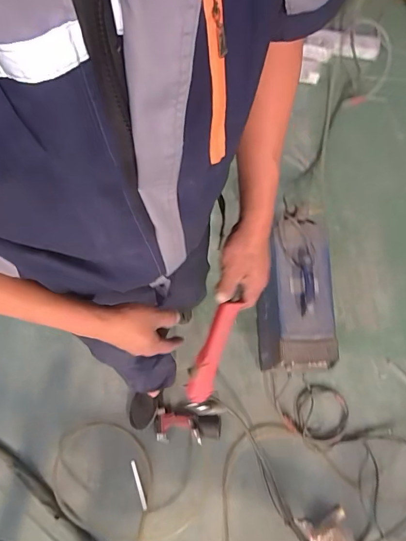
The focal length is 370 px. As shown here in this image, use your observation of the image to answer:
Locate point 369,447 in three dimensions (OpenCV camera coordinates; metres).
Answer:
(0.603, 0.650, 1.272)

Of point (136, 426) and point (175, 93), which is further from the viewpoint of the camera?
point (136, 426)

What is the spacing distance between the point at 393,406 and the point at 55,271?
1.354 metres

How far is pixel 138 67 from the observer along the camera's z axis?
21.6 cm

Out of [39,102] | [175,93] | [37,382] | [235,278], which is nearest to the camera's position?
[39,102]

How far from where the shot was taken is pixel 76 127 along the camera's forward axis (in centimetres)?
23.6

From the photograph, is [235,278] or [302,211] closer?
[235,278]

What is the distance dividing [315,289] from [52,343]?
38.12 inches

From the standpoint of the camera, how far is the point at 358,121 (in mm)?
1644

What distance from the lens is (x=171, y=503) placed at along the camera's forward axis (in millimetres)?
1201

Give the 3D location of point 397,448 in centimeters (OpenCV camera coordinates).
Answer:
(69.3, 64.5, 125.7)

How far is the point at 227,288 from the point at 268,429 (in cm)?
95.8

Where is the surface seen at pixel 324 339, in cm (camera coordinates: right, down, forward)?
(36.8, 22.2, 110.6)

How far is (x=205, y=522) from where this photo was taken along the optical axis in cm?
119.5

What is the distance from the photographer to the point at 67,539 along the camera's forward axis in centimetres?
115.6

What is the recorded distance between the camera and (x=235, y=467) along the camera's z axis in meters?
1.252

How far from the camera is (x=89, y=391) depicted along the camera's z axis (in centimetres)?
132.4

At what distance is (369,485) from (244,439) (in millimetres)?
460

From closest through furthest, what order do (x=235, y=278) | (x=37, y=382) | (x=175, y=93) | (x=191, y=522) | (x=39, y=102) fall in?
(x=39, y=102) → (x=175, y=93) → (x=235, y=278) → (x=191, y=522) → (x=37, y=382)

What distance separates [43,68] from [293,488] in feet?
4.627

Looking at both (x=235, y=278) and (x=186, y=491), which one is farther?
(x=186, y=491)

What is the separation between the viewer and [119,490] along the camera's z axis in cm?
122.1

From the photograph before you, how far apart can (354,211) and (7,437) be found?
5.212ft
